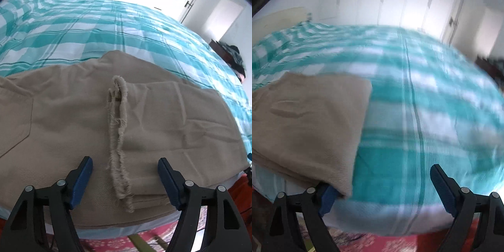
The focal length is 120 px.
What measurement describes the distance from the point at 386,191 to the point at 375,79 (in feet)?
0.81

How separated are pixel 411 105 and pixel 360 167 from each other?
0.15 metres

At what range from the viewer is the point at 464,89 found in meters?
0.32

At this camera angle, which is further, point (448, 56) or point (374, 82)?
point (448, 56)

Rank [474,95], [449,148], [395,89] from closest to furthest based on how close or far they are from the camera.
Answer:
[449,148], [395,89], [474,95]

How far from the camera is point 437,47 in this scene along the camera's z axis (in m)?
0.65

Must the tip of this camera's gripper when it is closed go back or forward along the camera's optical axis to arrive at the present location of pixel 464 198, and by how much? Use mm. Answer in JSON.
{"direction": "back", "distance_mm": 74}

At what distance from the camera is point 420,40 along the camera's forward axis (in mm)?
705

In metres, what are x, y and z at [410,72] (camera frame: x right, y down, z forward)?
(0.094, -0.161, 0.326)

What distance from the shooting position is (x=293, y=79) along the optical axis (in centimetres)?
24.6

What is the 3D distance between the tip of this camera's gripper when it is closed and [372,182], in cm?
3.6

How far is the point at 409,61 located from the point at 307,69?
362mm

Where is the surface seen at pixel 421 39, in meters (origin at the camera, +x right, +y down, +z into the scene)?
(0.340, -0.729, 0.751)

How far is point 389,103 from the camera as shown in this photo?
0.23 metres

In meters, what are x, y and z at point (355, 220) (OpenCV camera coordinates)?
(-0.032, 0.119, 0.115)

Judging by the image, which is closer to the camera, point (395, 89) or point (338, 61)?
point (395, 89)

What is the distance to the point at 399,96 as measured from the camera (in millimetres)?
244

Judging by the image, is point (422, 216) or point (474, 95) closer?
point (422, 216)

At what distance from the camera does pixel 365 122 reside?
193 millimetres

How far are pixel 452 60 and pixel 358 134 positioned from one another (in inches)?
26.58

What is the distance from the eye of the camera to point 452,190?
0.212ft

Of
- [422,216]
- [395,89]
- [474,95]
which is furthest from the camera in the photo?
[474,95]

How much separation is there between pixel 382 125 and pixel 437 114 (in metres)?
0.12

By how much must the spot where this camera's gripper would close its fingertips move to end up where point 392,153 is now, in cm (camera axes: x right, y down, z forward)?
(0.9, -0.5, 3.7)

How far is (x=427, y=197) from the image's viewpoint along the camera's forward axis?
0.418 ft

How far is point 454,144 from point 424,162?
0.237 feet

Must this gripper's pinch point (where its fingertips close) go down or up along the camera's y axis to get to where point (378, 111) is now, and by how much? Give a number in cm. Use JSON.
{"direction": "up", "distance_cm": 7.0}
